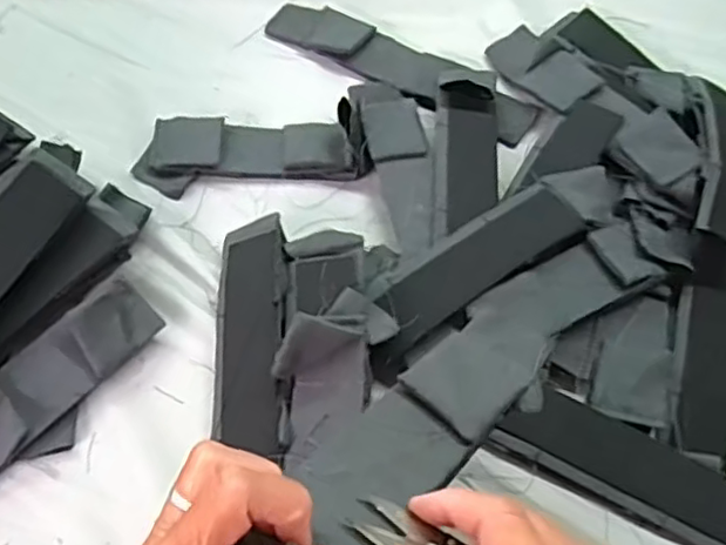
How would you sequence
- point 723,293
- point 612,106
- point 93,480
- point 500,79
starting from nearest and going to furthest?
point 93,480, point 723,293, point 612,106, point 500,79

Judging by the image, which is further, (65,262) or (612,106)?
(612,106)

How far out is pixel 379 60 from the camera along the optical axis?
1.975 feet

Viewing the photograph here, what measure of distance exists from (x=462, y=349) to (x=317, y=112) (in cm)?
28.7

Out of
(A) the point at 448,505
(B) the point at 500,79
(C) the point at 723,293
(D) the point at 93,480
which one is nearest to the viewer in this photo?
(A) the point at 448,505

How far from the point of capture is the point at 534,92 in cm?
58.2

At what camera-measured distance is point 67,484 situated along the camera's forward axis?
0.429 m

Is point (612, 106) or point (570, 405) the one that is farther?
point (612, 106)

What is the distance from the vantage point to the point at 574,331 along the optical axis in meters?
0.483

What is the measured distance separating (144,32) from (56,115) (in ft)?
0.338

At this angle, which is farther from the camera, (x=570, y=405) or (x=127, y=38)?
(x=127, y=38)

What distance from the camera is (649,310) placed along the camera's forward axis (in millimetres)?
493

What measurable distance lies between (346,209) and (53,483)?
10.46 inches

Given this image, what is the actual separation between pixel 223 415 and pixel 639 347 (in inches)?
10.59

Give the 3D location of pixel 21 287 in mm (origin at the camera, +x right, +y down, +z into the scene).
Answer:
(-204, 9, 436)

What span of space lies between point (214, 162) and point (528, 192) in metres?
0.230

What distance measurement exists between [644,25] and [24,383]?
1.906ft

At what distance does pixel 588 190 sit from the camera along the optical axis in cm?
50.9

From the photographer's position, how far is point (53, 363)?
43.9 centimetres

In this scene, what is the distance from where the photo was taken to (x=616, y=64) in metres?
0.613

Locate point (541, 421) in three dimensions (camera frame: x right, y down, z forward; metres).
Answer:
(0.111, 0.092, 0.451)

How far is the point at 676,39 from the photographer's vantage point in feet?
2.125

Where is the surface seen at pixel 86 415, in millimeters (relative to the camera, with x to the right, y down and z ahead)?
(-171, 88, 449)
